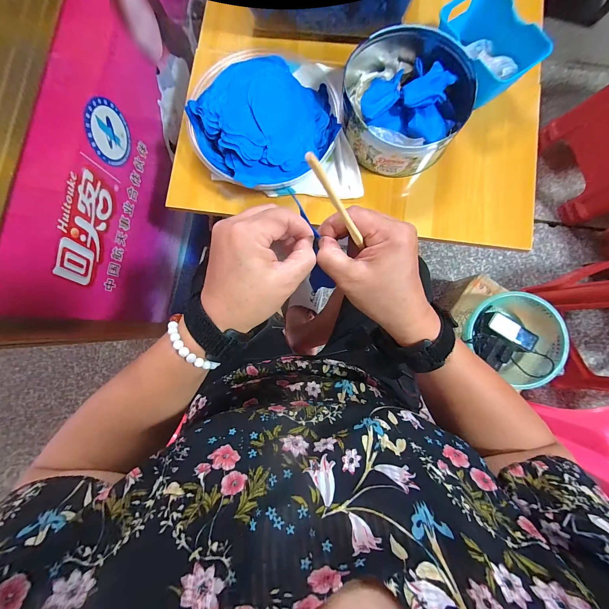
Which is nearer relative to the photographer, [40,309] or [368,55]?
[40,309]

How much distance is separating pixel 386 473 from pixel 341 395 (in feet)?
0.410

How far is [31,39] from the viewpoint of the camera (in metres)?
0.285

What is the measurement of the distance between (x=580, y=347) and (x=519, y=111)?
818 mm

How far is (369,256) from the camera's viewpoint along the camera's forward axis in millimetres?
225

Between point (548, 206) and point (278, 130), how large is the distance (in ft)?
3.318

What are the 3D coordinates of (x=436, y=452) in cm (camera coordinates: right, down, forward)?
(10.1, 11.4, 20.7)

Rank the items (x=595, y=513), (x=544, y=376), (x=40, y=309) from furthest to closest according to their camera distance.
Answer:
(x=544, y=376) > (x=40, y=309) > (x=595, y=513)

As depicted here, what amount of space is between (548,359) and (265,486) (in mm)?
812

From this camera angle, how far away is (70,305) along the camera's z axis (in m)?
0.398

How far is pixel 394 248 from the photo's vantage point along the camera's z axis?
0.216 m

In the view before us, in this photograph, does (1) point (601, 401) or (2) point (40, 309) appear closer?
(2) point (40, 309)

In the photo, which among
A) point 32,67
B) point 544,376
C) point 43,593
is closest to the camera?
point 43,593

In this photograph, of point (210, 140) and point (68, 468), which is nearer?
point (68, 468)

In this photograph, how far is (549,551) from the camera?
0.513ft

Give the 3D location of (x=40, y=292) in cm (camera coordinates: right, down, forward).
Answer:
(-34.7, -1.5, 35.2)

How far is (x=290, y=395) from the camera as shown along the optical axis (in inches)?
11.82

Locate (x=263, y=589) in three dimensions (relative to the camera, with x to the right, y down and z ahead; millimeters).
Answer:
(-22, 150, 141)

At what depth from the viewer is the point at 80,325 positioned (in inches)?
16.70

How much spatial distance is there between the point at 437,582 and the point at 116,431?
248 millimetres

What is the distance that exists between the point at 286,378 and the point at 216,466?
0.162 m

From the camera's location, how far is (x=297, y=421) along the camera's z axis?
0.229 metres

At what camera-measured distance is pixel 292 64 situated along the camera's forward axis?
1.472 feet
